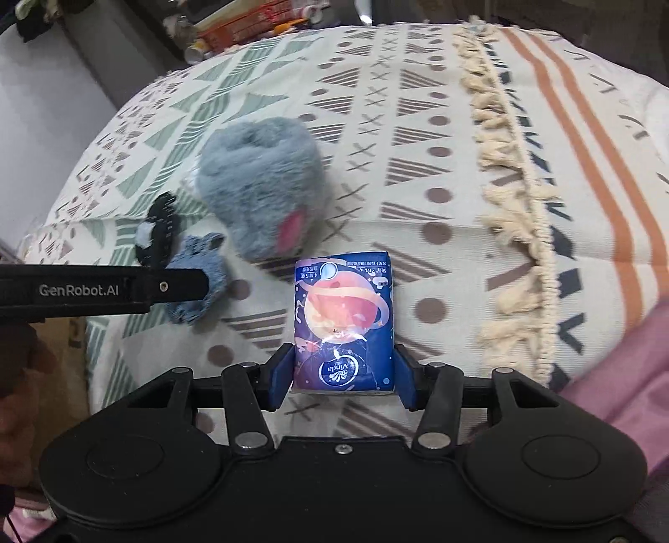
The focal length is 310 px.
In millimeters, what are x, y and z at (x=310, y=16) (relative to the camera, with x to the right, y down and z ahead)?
(-69, -537, 479)

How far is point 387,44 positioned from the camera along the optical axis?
1.031 feet

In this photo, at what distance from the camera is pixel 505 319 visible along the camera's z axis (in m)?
0.144

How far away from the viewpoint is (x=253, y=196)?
150 mm

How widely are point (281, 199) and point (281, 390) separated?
0.309 ft

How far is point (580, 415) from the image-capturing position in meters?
0.053

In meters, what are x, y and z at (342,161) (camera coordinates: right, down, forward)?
(-0.001, -0.089, 0.231)

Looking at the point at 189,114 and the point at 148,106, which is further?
the point at 148,106

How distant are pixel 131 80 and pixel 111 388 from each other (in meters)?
1.546

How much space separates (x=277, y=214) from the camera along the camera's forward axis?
15.5 cm

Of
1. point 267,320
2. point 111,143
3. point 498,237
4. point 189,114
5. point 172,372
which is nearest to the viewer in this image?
point 172,372

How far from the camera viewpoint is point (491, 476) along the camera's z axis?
4.2 cm

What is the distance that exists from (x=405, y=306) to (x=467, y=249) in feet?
0.161

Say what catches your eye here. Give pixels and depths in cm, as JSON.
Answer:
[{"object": "plush", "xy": [259, 188], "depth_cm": 15.0}, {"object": "blue tissue pack", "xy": [343, 321], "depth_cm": 13.2}]

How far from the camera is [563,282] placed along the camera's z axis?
0.434ft

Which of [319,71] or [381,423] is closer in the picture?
[381,423]

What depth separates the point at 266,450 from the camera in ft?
0.174

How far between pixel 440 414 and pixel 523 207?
148 millimetres
